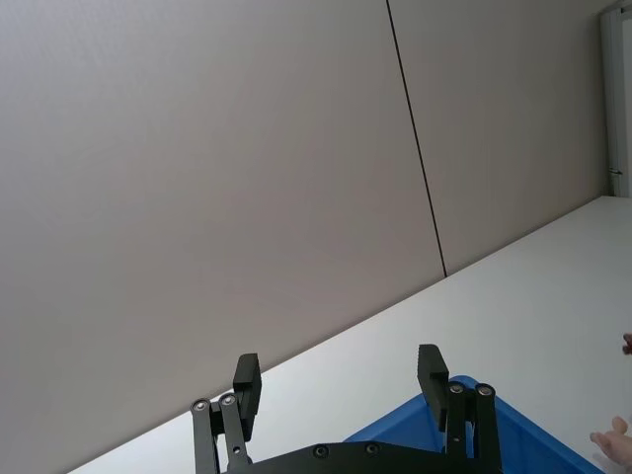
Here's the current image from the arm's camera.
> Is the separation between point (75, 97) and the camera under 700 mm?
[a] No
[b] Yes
b
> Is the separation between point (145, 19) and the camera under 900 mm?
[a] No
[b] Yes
b
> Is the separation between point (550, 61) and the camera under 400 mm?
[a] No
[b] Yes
a
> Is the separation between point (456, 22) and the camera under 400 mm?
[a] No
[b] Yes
a
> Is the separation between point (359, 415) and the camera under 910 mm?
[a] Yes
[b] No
a
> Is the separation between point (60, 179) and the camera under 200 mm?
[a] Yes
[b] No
b
